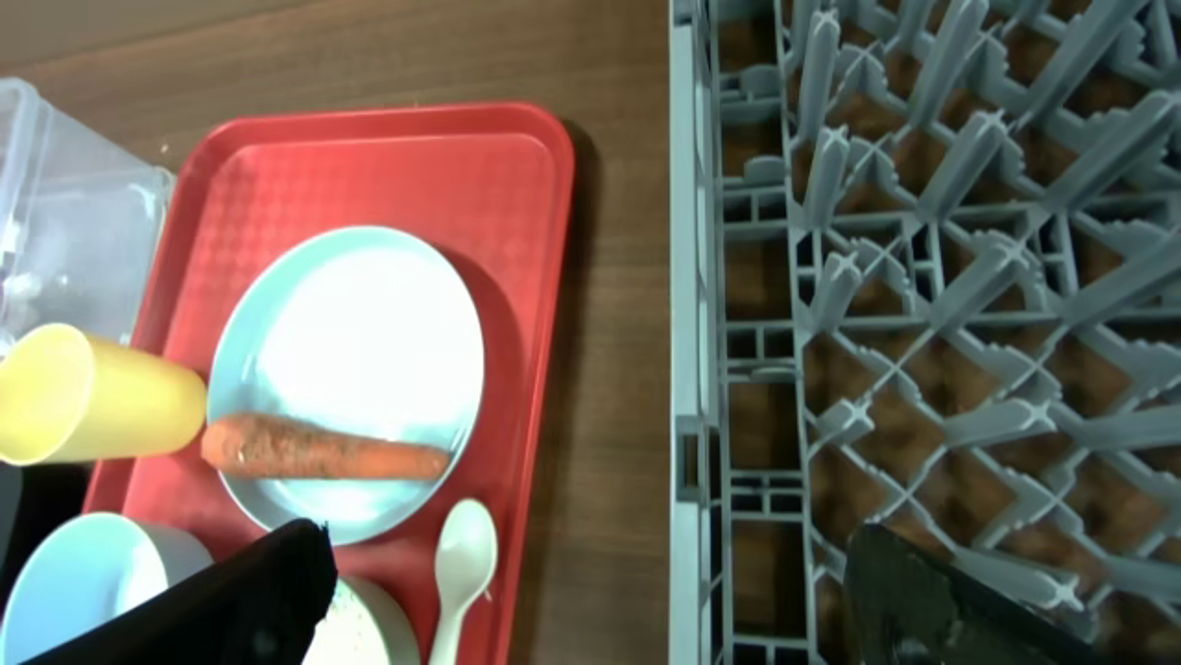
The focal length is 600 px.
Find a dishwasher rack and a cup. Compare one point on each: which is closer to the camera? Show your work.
Dishwasher rack: at (993, 278), depth: about 20.9 cm
Cup: at (100, 403), depth: about 31.5 cm
Comparison: 20.9 < 31.5
Closer to the camera: dishwasher rack
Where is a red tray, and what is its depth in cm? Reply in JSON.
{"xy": [453, 174], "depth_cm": 38.0}
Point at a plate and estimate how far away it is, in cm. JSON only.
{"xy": [351, 348], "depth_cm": 36.6}
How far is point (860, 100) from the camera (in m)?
0.312
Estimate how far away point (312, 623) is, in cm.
9.0
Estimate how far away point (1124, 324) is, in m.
0.254
